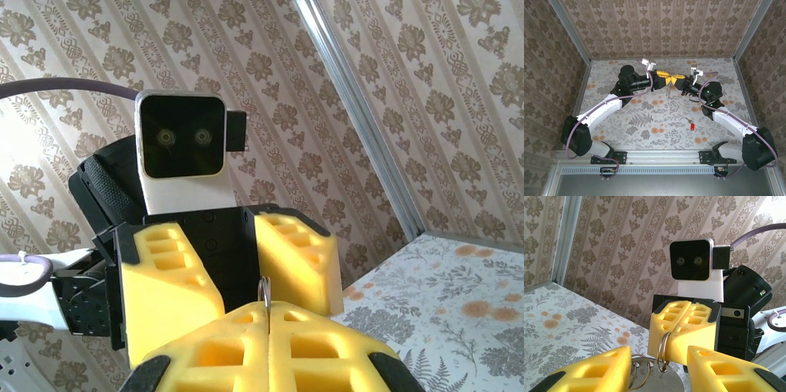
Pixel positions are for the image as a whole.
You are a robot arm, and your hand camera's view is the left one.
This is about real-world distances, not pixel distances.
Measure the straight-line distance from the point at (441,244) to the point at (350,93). 16.7 in
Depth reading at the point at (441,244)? 28.6 in
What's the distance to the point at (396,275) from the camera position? 27.8 in
